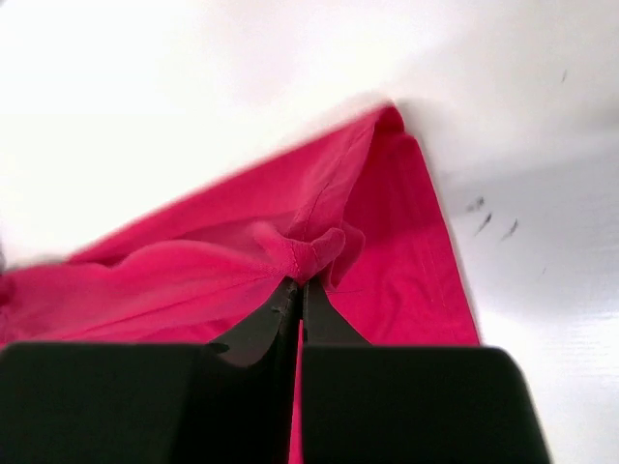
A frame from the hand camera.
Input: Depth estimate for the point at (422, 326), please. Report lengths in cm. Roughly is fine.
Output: 24 cm
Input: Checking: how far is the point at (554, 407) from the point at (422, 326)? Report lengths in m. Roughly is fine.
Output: 0.08 m
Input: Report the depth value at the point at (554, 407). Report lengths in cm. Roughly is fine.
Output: 22 cm
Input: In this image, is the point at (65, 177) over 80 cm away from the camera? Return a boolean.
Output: false
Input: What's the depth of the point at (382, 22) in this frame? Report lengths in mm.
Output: 212 mm
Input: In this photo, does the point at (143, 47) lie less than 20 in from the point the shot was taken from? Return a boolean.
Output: true
